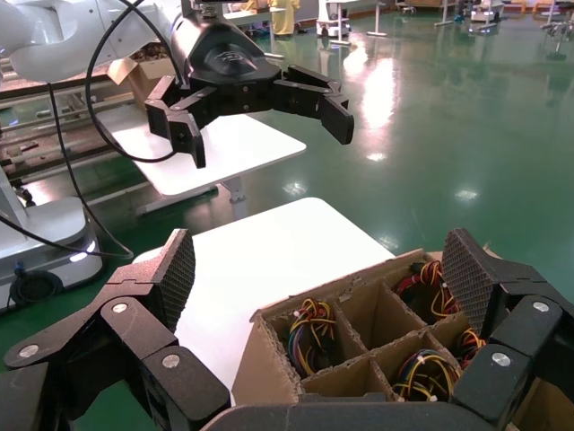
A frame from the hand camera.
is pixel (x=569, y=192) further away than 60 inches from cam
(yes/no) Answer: Yes.
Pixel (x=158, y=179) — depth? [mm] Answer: 1451 millimetres.
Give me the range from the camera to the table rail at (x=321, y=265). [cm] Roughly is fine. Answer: 100 centimetres.
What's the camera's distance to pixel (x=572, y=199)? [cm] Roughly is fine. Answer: 244 centimetres.
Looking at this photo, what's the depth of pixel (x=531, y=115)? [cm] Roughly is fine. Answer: 359 centimetres.
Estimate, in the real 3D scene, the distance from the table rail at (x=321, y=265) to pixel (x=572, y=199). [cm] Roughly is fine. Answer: 226 centimetres.
